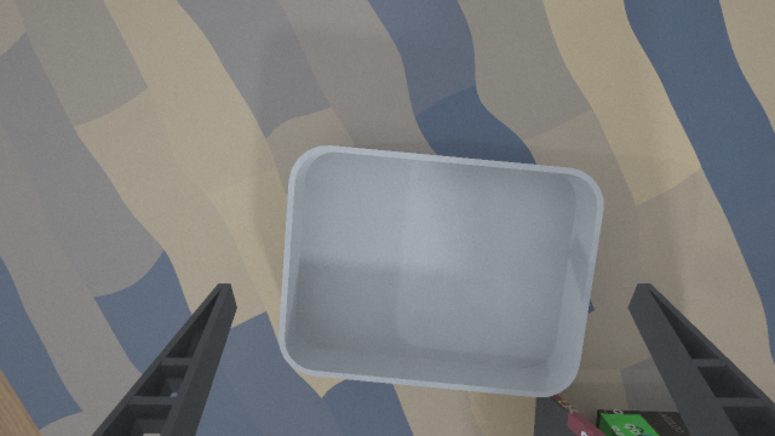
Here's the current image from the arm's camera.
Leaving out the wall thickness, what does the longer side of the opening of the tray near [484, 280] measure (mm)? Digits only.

101

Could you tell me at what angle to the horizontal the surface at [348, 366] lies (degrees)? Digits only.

90

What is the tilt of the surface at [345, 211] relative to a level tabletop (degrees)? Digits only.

0

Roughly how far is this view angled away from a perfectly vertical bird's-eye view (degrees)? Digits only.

8

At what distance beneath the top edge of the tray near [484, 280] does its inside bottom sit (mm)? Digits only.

19

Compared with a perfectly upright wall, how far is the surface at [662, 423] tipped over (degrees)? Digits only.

0

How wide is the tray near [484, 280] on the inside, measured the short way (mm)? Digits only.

77

